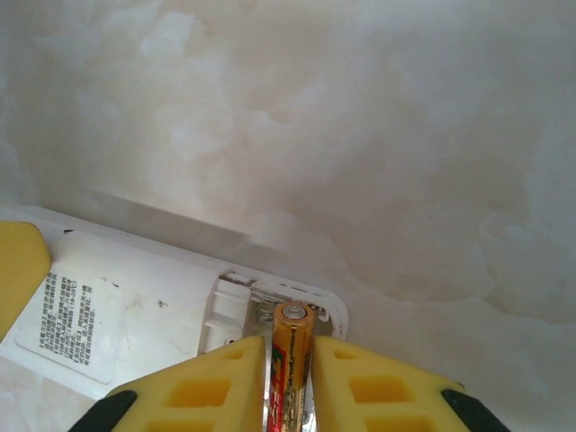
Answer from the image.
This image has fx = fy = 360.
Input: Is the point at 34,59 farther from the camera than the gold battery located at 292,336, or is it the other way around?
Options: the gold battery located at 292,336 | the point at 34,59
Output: the point at 34,59
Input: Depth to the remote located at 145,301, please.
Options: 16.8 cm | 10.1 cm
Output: 10.1 cm
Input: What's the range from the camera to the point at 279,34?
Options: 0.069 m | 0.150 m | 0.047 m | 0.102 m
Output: 0.102 m
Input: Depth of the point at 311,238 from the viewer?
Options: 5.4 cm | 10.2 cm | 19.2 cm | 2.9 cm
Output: 10.2 cm
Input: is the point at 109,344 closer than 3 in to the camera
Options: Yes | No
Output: No
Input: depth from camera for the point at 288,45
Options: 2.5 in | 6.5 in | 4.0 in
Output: 4.0 in
